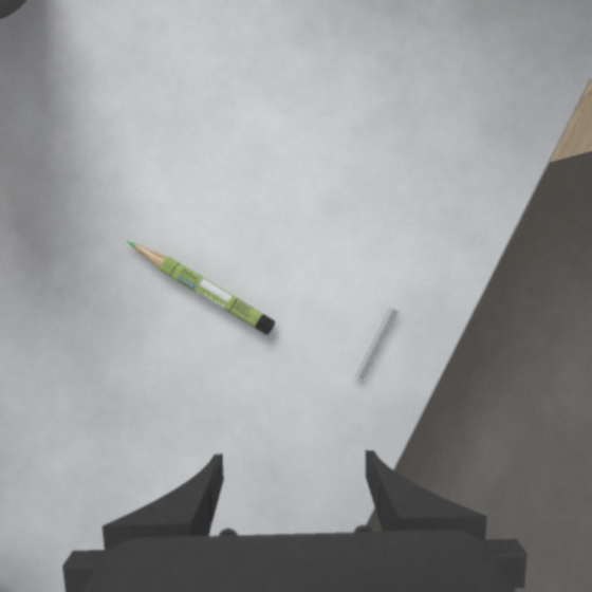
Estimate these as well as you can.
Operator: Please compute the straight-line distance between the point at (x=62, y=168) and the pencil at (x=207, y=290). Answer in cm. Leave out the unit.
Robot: 10.2
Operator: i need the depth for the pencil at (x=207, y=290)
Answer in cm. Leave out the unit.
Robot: 21.9
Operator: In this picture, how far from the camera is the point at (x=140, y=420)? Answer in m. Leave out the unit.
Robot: 0.241
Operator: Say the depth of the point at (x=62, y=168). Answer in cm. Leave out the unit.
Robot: 21.8
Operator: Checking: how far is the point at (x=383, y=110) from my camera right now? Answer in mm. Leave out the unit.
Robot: 214
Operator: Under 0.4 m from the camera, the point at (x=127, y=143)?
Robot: Yes
